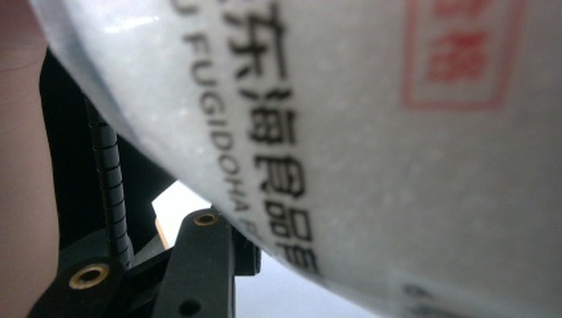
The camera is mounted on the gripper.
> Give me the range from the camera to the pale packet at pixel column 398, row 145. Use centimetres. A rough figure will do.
4cm
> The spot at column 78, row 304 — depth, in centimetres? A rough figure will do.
6cm
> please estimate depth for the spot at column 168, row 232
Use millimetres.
352mm
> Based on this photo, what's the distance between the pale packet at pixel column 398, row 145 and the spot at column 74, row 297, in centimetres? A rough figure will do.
7cm
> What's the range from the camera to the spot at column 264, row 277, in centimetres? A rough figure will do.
25cm
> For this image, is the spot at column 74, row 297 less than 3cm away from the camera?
no
